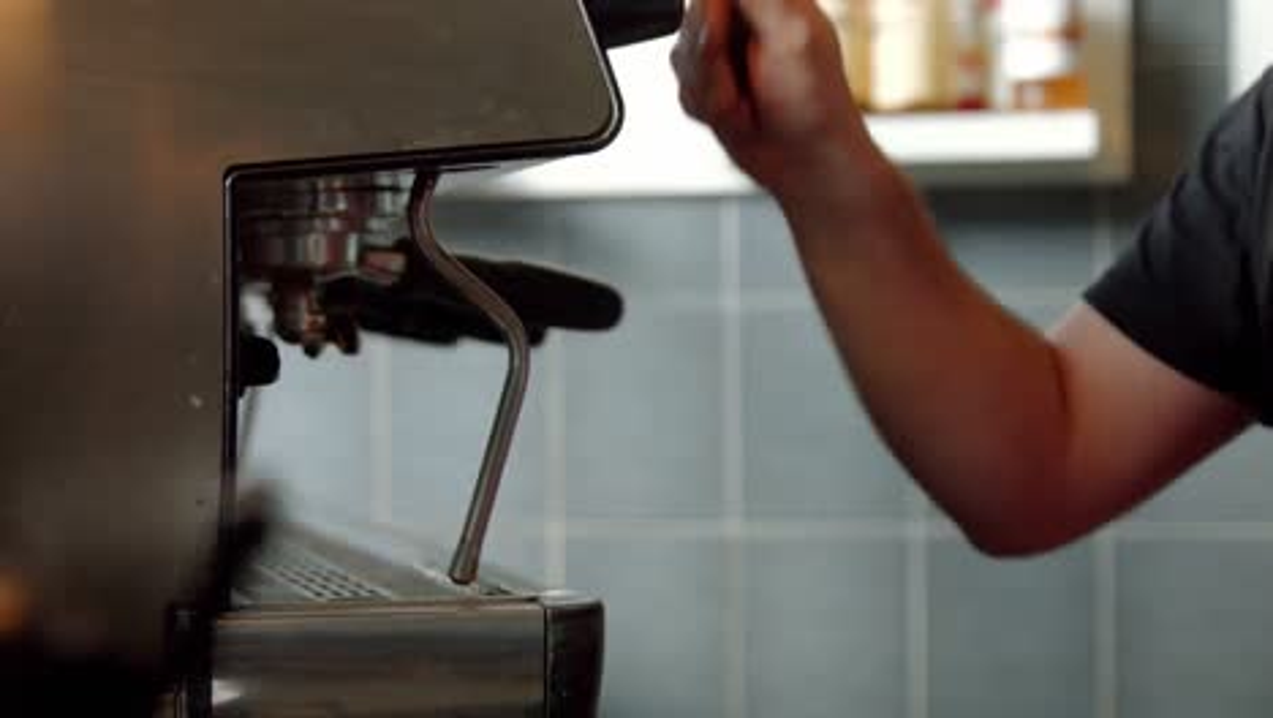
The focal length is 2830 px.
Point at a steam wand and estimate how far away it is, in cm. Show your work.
Location: (512, 379)
Edge pixels: (436, 178), (474, 580)
Size in pixels = sqrt((474 - 436)**2 + (580 - 178)**2) = 404 px
True size ~ 22.0 cm
Depth = focal length * true size / size in pixels = 2830 * 22.0 / 404 = 154.1 cm
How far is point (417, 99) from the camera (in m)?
1.473
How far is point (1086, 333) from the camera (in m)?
2.195
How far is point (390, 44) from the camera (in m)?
1.475
